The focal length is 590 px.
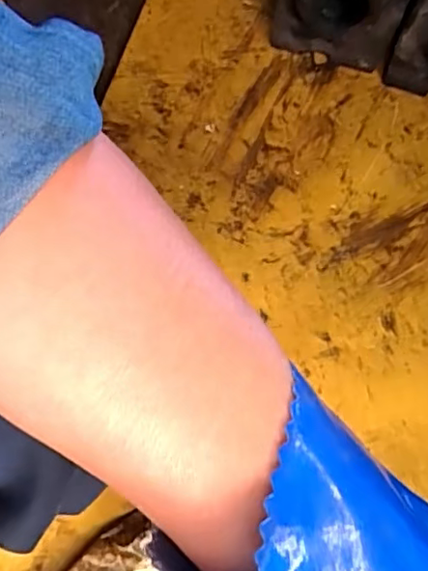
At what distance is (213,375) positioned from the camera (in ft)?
0.52

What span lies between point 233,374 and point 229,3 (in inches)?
32.30

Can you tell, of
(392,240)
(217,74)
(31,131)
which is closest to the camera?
(31,131)

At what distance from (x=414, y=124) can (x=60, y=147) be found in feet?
2.33

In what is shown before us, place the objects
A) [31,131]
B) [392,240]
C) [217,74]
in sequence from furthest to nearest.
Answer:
[217,74], [392,240], [31,131]

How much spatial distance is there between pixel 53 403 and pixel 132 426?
0.02 m

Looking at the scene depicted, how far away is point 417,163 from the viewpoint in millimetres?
753

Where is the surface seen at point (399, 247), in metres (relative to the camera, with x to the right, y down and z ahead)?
(0.228, -0.047, 0.727)

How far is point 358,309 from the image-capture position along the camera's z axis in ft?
2.32

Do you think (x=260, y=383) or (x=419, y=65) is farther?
(x=419, y=65)

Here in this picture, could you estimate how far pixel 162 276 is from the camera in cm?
16.2

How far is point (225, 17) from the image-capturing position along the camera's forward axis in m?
0.84

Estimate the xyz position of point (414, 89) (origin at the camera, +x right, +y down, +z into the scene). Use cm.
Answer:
(26.2, -25.7, 77.1)

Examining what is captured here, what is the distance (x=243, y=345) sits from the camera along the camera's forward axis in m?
0.17

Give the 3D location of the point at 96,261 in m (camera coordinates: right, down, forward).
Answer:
(-0.031, -0.006, 0.154)

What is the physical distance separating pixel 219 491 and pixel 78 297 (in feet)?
0.20

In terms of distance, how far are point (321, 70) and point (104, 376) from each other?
72.9 cm

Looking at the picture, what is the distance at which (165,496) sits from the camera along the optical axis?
15.6 centimetres

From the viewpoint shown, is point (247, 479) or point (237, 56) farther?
point (237, 56)

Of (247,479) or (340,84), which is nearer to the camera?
(247,479)

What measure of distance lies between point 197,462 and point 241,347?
3.4cm

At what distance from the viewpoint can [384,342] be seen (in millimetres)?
697

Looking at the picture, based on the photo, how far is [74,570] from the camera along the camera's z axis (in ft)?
1.95
